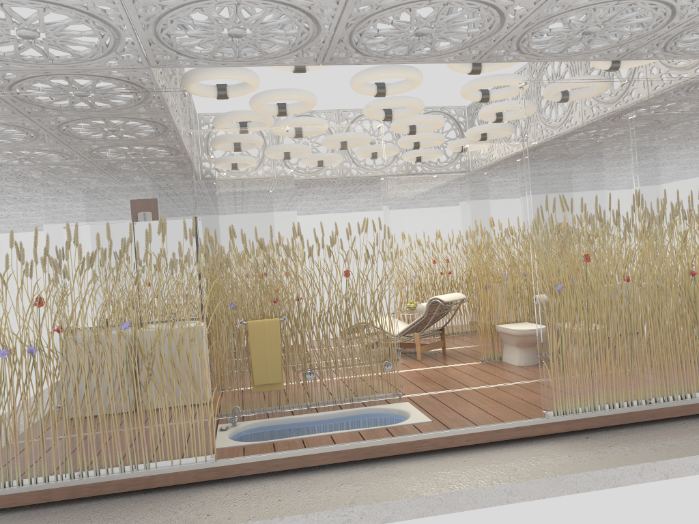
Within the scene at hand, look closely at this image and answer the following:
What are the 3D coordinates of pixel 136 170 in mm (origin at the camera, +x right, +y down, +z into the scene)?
(-1454, -621, 4125)

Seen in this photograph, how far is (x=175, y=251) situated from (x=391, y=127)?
4.50m

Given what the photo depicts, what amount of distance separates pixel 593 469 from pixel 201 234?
11.9ft

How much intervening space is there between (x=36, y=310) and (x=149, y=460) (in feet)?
4.13

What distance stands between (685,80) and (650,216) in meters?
1.15

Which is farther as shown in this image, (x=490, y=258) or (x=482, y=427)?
(x=490, y=258)

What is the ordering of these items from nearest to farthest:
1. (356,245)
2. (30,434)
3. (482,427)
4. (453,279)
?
(30,434)
(482,427)
(356,245)
(453,279)

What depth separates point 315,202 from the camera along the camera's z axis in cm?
560

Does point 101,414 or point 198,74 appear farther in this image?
point 198,74

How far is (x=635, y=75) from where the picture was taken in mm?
6531

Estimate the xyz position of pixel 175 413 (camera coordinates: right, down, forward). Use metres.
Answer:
(-1.20, 1.04, 4.15)

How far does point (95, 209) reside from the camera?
4075mm

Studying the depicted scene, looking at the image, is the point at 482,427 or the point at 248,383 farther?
the point at 248,383

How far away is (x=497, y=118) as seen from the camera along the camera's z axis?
784cm

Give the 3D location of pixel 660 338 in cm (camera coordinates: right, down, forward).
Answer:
(248, 61, 482)

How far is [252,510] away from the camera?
375 centimetres

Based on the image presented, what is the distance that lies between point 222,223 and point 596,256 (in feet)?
10.4

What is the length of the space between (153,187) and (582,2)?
9.84 ft

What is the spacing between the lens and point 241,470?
4.25 m

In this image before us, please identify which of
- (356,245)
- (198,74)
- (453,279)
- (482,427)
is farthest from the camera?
(453,279)

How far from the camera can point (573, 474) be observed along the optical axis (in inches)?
155

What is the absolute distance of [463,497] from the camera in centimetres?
381

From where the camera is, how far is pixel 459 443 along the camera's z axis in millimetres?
4532
